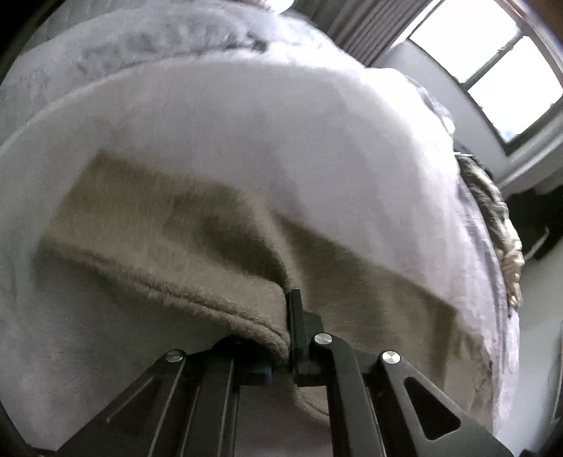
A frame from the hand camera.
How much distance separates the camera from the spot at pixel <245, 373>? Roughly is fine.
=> 3 in.
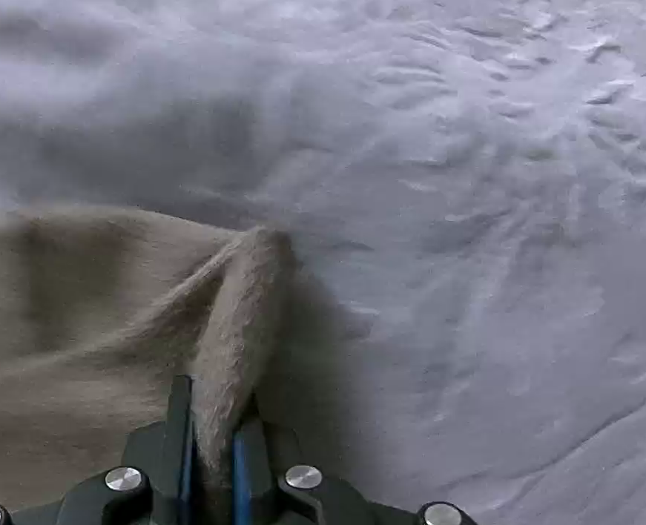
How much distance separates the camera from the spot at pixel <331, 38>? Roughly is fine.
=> 6 in.
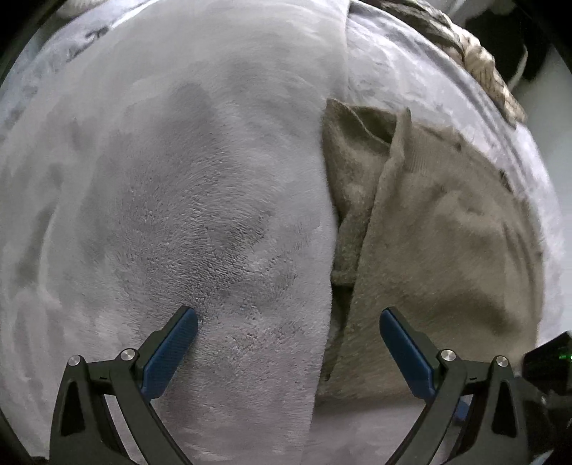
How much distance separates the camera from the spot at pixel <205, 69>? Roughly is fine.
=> 5 in.
